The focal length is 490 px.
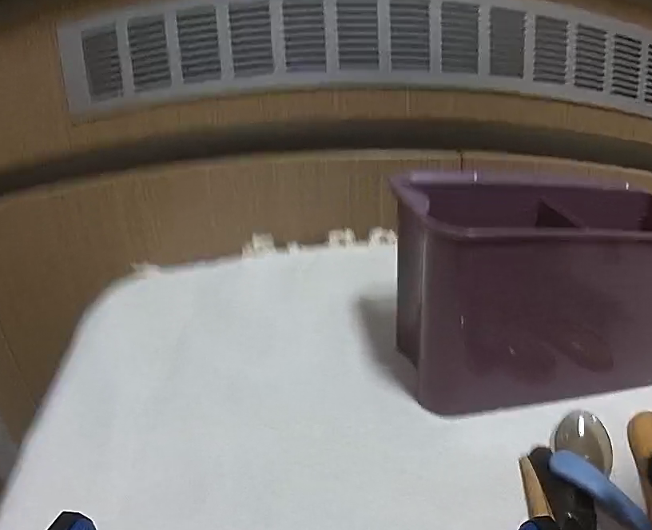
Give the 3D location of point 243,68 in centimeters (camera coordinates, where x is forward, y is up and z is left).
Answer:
(33.2, 14.4, 5.7)

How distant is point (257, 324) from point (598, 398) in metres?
0.22

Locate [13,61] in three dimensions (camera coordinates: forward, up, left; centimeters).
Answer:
(31.0, 17.6, 23.7)

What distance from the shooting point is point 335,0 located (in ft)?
1.03

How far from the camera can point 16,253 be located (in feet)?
1.26

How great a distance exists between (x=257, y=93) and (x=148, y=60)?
0.278 feet

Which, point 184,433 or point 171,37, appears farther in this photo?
point 171,37

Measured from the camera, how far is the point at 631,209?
0.28m

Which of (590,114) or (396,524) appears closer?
(396,524)

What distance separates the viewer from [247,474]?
0.21 m

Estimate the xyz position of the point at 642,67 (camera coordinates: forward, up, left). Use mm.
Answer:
(329, 181, -261)

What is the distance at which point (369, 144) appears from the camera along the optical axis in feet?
1.23

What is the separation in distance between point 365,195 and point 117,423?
24.7cm

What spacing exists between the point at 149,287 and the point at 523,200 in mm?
277

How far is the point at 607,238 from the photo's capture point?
0.20 m

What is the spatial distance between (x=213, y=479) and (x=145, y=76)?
282 mm

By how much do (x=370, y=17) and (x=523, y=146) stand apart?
0.16 metres

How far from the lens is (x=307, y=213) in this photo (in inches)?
15.35

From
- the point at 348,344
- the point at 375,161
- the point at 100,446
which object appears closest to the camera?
the point at 100,446

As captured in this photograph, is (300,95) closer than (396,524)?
No

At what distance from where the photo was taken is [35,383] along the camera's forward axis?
0.45 m

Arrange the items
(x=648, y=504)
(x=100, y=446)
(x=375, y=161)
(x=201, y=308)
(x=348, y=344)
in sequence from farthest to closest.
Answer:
(x=375, y=161) → (x=201, y=308) → (x=348, y=344) → (x=100, y=446) → (x=648, y=504)

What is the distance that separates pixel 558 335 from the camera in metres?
0.23
